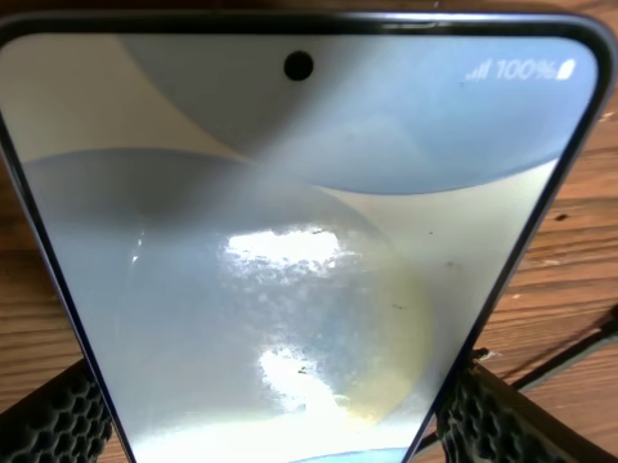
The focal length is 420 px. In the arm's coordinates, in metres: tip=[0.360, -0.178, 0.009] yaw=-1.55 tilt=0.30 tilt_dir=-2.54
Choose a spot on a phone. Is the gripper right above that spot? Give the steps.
Phone: at (287, 171)
Going straight down, the gripper lands at: (254, 380)
Gap right in the image ≈ 0.003 m
Gap up in the image ≈ 0.058 m
Image right, in the arm's axes = (cos(yaw), sin(yaw)) = (cos(-1.55), sin(-1.55)) = (0.021, -1.000)
Image up, in the arm's axes = (-sin(yaw), cos(yaw)) = (1.000, 0.021)
Move = gap right · image right + gap up · image up = 0.003 · (0.021, -1.000) + 0.058 · (1.000, 0.021) = (0.058, -0.002) m
Target = tip + move = (0.360, -0.178) + (0.058, -0.002) = (0.418, -0.180) m
Distance to move = √(0.058² + (-0.002)²) = 0.058 m
Lined up (within 0.02 m)? 0.058 ≥ 0.02, so no
